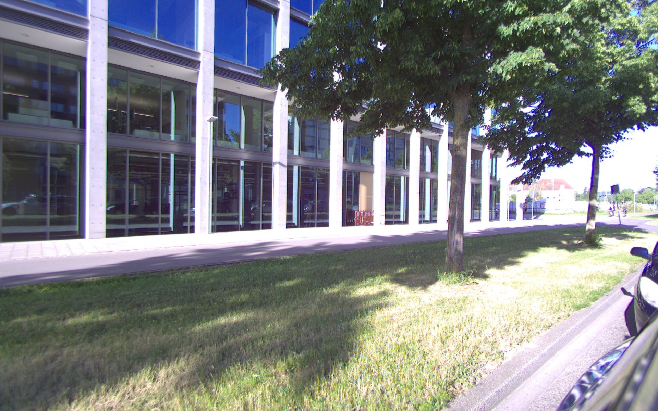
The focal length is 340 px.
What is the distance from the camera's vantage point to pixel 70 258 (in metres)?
8.18

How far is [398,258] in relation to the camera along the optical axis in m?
8.77

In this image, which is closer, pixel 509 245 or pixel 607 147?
pixel 509 245

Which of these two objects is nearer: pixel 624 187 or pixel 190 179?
pixel 190 179

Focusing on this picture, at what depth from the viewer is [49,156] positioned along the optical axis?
485 inches

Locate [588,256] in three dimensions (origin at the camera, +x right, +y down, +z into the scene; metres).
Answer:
(7.05, 1.42, 9.09)

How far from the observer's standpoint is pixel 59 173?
1251 centimetres

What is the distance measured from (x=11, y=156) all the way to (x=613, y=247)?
2060cm

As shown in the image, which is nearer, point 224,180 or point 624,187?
point 624,187

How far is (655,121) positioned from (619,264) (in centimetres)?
960

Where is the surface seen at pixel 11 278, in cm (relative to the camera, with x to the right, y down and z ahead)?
(-579, 136, 628)

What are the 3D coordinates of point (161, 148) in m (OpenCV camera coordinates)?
(-7.01, -2.20, 14.61)

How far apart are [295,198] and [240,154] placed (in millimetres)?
5608

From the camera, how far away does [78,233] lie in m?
14.1

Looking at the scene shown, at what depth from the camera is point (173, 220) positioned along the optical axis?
16592 mm

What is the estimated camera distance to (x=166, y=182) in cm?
1494

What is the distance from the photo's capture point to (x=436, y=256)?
9298 millimetres

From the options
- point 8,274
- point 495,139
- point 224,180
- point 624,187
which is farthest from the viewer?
point 224,180

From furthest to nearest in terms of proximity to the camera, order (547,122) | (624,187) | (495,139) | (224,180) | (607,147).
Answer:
(224,180) → (624,187) → (607,147) → (495,139) → (547,122)

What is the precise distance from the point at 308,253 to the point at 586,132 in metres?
12.9

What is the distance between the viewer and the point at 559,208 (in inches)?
1984

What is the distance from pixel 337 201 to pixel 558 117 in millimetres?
10587

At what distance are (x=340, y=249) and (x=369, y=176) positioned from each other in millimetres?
13281
